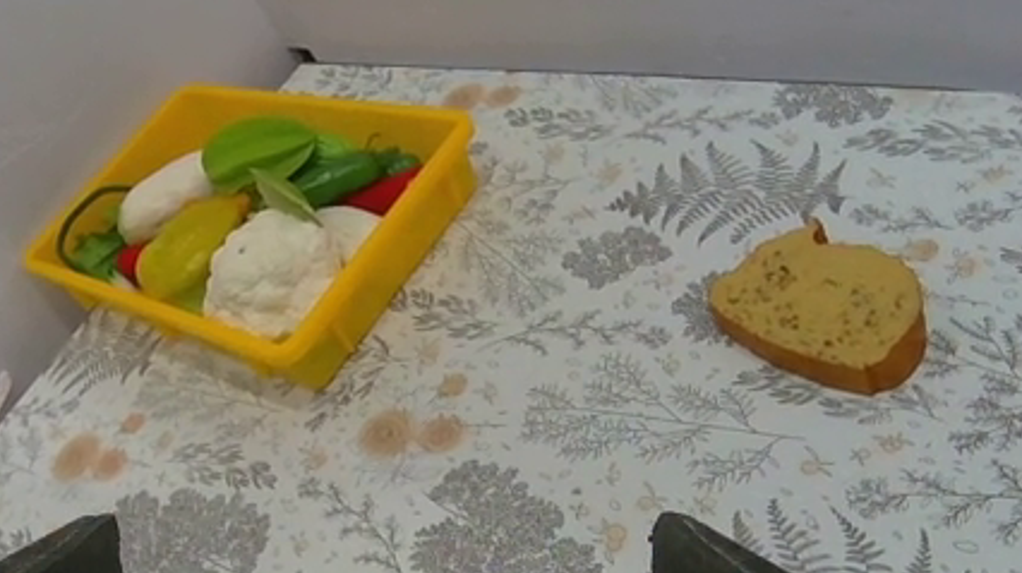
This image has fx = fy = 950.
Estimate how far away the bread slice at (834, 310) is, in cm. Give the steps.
Physical size ~ 11.3 cm
Endpoints: (738, 267), (924, 351)
Size in the image = sqrt((924 - 738)**2 + (351 - 267)**2) = 204 px
Depth = focal length * physical size / size in the image = 950 * 11.3 / 204 = 52.6 cm
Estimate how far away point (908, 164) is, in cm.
59.2
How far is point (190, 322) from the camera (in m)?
0.69
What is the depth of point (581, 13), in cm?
75.8
